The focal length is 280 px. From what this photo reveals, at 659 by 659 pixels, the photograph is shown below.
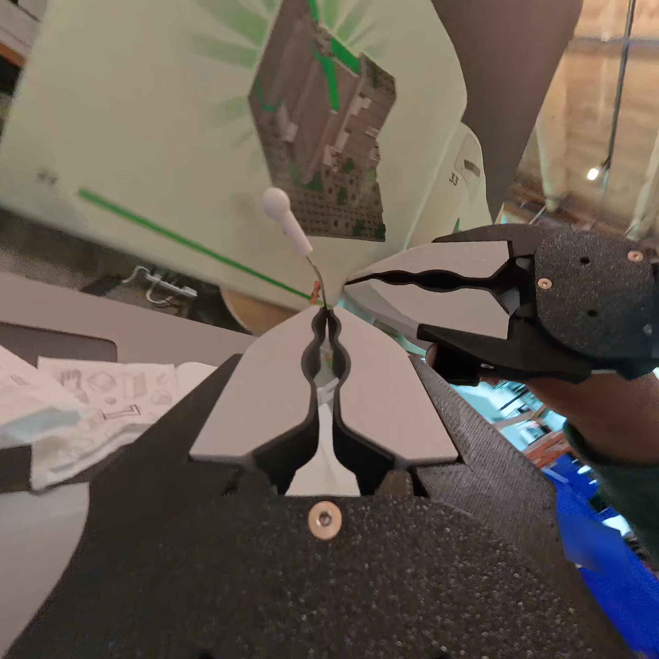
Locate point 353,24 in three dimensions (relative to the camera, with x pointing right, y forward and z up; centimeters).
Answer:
(1.0, 12.1, 13.3)

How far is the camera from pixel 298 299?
147 mm

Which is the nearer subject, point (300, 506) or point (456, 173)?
point (300, 506)

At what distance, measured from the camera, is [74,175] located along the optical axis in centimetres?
8.3

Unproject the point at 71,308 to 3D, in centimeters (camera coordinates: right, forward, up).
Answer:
(-25.0, 26.7, 2.1)

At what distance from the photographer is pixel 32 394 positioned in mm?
170

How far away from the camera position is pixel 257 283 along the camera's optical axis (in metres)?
0.131

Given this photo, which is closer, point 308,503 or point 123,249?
point 308,503

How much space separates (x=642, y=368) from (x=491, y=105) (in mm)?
234

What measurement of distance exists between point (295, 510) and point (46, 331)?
0.301 meters

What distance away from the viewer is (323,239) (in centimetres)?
14.4

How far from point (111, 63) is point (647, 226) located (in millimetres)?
5489

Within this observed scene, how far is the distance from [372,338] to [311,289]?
0.060 metres

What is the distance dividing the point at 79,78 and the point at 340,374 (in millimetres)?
117

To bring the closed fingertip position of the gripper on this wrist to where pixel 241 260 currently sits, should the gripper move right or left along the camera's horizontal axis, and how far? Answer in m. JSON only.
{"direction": "left", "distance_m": 0.038}

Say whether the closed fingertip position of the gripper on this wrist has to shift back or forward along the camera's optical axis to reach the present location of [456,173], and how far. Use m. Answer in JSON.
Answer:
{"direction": "forward", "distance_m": 0.078}

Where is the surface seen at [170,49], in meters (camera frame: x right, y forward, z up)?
(-0.052, 0.091, 0.092)

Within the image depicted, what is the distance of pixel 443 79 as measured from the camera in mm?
157

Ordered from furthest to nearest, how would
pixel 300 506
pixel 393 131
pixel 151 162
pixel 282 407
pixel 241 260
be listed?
pixel 393 131 → pixel 241 260 → pixel 151 162 → pixel 282 407 → pixel 300 506

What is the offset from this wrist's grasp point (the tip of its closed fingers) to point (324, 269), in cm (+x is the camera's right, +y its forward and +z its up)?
(-0.1, 0.9, 2.4)

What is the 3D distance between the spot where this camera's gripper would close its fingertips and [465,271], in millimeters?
81

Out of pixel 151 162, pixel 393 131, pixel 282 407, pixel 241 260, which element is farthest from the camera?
pixel 393 131

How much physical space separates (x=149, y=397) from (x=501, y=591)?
27.5cm

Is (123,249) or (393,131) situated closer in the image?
(123,249)

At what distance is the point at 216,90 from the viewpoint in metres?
0.100

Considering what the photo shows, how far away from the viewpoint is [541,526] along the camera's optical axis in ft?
0.172

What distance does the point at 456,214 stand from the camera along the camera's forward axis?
0.808 feet
